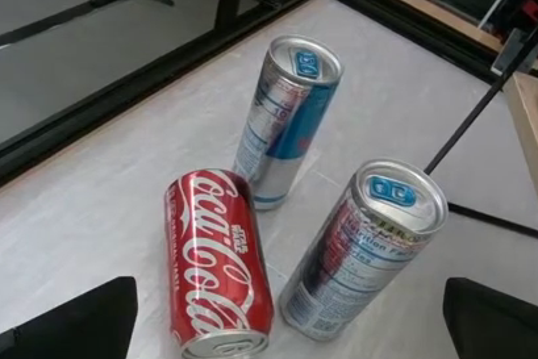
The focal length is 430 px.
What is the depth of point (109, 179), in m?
0.352
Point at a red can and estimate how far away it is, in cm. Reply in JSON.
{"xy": [220, 292], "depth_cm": 24.1}
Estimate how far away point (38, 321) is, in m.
0.079
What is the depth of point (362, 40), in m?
0.595
